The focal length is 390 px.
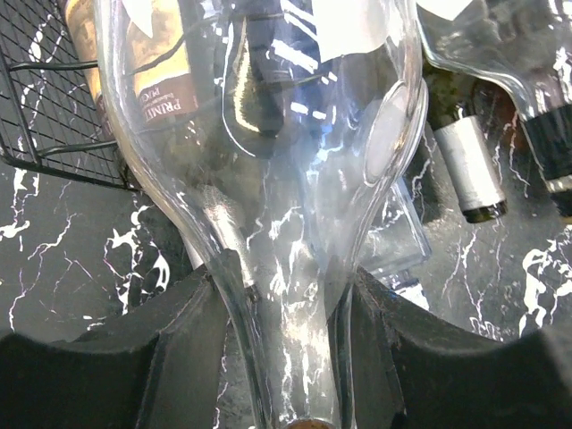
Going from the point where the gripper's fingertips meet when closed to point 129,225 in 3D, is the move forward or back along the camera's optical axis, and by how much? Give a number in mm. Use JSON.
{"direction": "forward", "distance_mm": 145}

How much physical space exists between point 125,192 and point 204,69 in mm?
216

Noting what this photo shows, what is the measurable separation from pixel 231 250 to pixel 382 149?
54mm

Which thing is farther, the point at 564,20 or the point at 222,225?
the point at 564,20

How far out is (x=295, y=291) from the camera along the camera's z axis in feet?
0.392

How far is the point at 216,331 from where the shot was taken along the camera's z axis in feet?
0.390

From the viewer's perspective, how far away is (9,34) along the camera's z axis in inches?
11.54

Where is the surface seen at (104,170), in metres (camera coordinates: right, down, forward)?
(-0.139, -0.034, 0.295)

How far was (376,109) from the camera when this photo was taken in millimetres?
109

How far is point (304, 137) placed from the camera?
10.8cm

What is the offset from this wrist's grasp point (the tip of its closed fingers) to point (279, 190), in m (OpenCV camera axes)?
(-0.001, -0.026, -0.038)

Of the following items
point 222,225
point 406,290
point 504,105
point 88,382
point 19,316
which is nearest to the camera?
point 88,382

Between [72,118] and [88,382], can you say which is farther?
[72,118]

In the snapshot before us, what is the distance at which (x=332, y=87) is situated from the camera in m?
0.107

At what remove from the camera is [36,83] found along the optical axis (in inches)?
11.55

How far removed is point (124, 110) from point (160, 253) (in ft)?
0.660

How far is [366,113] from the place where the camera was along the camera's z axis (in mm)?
109

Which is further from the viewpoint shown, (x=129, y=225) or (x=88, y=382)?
(x=129, y=225)

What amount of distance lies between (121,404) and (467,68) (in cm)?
18.5

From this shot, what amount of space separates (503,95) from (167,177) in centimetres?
30.9

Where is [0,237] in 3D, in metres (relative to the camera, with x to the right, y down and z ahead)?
(-0.214, 0.017, 0.289)

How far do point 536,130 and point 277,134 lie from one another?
12.1 centimetres

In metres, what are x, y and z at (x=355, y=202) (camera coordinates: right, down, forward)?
(0.021, -0.004, 0.116)

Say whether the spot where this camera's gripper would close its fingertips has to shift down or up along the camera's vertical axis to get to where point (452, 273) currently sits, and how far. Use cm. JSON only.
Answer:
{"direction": "down", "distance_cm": 2.8}

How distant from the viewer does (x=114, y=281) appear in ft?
0.961

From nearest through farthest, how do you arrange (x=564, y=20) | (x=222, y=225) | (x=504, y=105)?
(x=222, y=225) < (x=564, y=20) < (x=504, y=105)

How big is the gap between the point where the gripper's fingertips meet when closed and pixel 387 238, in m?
0.091
